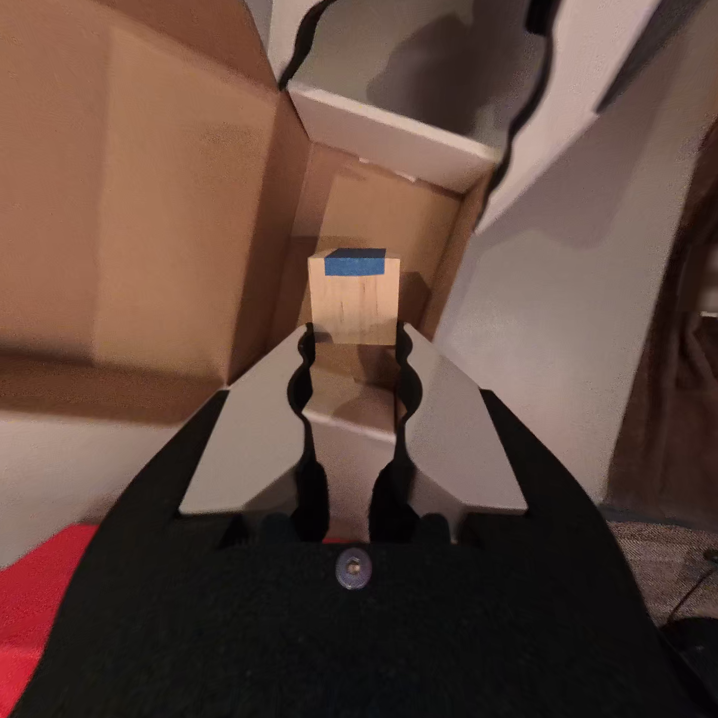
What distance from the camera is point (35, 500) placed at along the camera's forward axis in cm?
27.7

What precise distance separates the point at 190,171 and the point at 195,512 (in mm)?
143

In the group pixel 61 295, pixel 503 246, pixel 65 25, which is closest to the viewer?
pixel 65 25

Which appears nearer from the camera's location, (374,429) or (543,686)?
(543,686)

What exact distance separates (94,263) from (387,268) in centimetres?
13.2

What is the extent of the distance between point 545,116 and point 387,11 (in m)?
0.129

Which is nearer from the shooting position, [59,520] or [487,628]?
[487,628]

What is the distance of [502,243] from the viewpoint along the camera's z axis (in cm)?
19.4

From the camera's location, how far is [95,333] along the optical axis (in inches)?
5.72

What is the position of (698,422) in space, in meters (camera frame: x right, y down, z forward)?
(0.283, 0.053, 0.251)

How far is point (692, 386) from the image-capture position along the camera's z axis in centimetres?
24.4

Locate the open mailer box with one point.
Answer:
(388, 128)

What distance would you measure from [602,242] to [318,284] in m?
0.186

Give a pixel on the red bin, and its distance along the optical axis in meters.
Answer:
(31, 582), 0.214 meters

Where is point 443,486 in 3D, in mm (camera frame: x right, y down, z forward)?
(19, 28, 67)

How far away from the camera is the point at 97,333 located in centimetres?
14.6

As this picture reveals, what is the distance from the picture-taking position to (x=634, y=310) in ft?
0.652

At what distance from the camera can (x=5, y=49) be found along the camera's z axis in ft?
0.347

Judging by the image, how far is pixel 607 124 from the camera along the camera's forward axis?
174 millimetres
